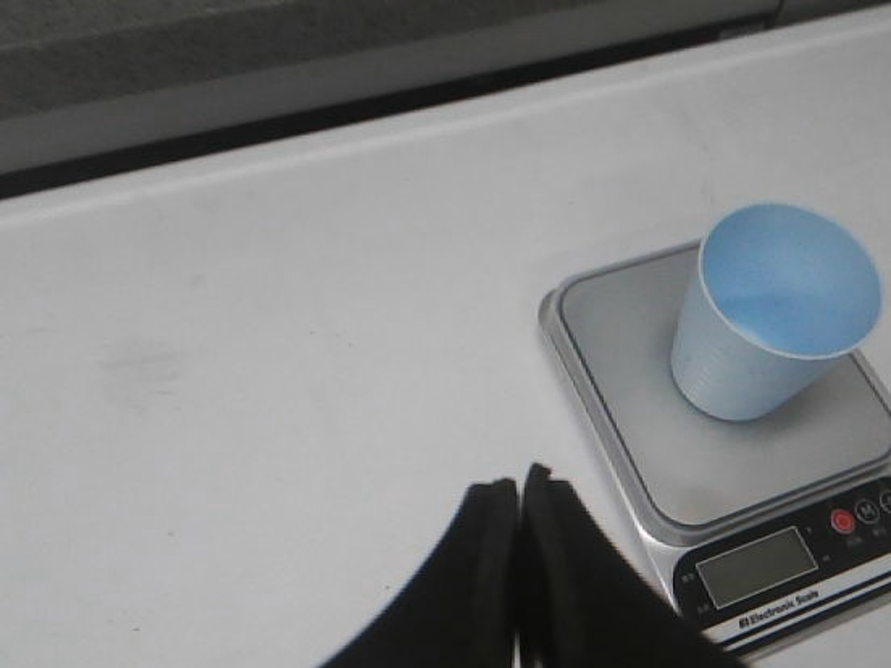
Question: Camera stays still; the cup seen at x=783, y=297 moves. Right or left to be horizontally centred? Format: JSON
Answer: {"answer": "left"}

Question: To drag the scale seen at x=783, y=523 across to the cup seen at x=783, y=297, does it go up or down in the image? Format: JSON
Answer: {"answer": "up"}

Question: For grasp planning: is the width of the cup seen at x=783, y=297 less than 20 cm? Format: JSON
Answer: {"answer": true}

